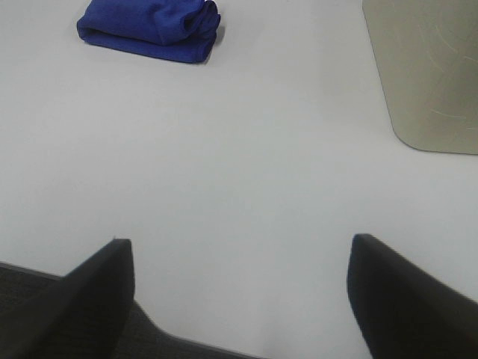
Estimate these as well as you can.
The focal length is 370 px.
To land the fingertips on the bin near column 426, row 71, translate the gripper 17.5 cm to the right, 3.1 cm up and 24.6 cm forward.
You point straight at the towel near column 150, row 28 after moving 10.4 cm to the left and 6.6 cm up.
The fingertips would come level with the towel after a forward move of 40.9 cm.
